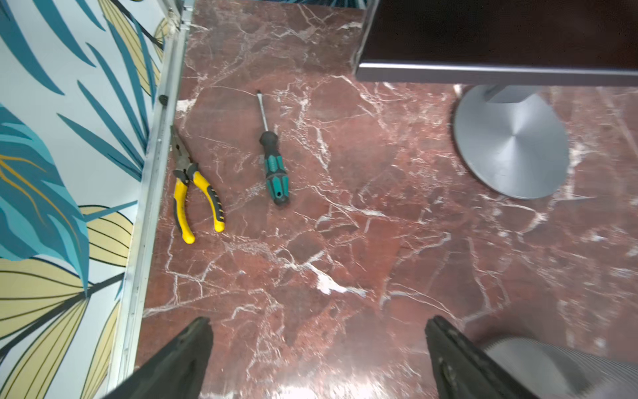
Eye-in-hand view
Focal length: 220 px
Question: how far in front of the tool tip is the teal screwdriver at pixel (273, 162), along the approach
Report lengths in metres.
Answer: 0.228 metres.

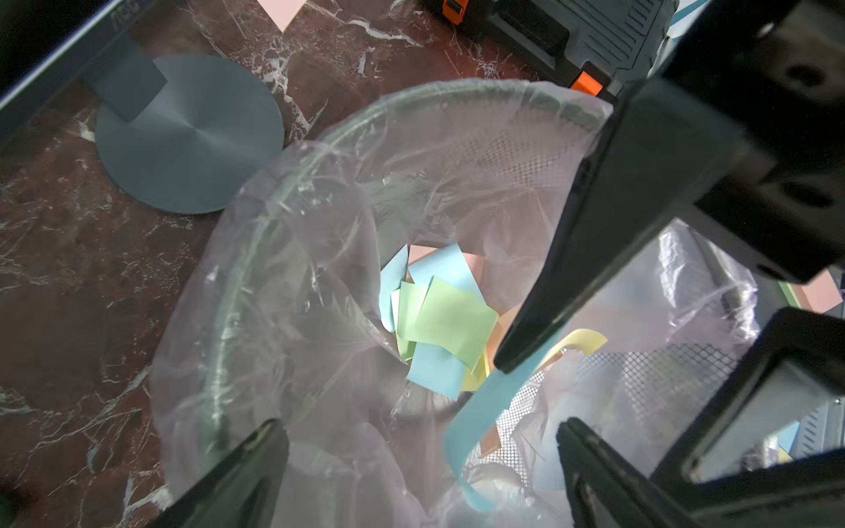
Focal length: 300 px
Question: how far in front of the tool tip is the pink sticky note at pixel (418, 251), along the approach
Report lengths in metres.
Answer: 0.191 metres.

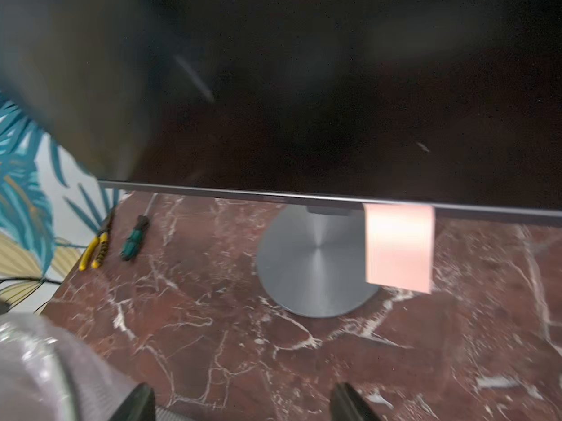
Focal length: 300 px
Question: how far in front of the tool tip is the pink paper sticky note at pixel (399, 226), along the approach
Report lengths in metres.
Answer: 0.170 metres.

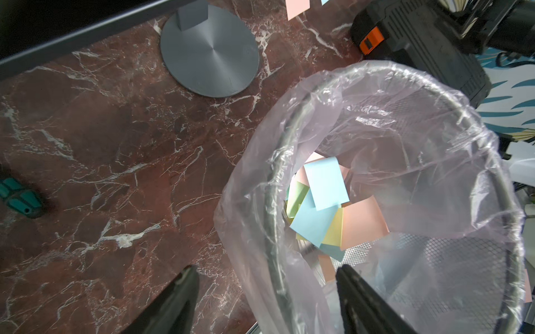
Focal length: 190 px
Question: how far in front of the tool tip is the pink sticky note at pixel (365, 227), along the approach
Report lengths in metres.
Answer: 0.140 metres.

